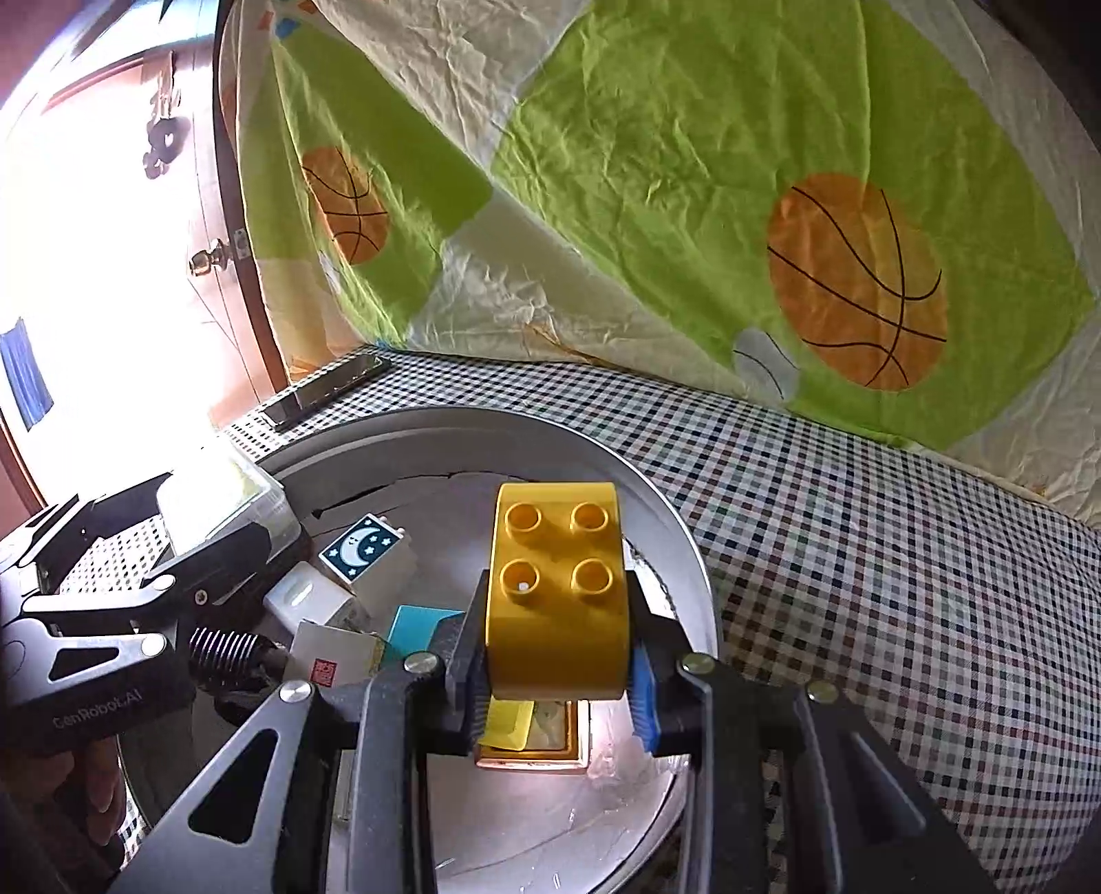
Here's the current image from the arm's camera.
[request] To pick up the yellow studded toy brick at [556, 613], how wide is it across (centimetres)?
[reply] 3 centimetres.
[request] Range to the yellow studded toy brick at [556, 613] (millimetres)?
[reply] 89 millimetres.
